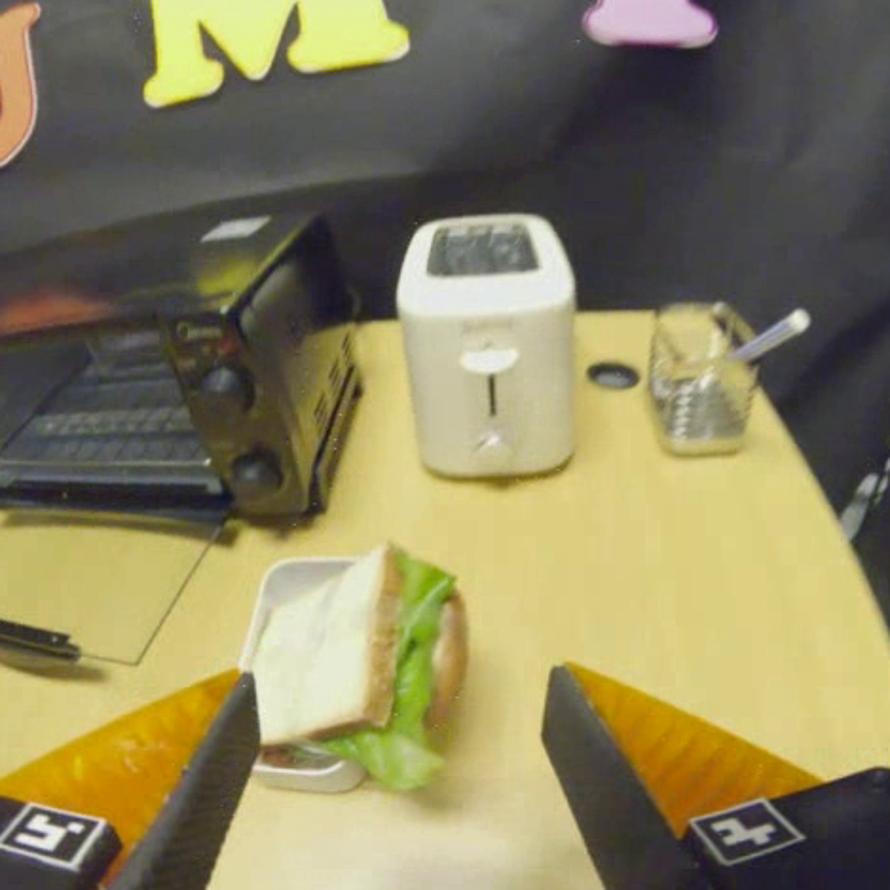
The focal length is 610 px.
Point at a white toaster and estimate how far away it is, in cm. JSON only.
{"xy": [486, 279], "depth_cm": 40.4}
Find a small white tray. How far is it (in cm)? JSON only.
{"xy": [300, 574], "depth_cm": 36.1}
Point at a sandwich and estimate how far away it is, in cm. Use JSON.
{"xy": [401, 649], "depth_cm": 23.2}
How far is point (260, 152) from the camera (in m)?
0.673
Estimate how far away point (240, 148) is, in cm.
67.3
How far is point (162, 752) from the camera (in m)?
0.100
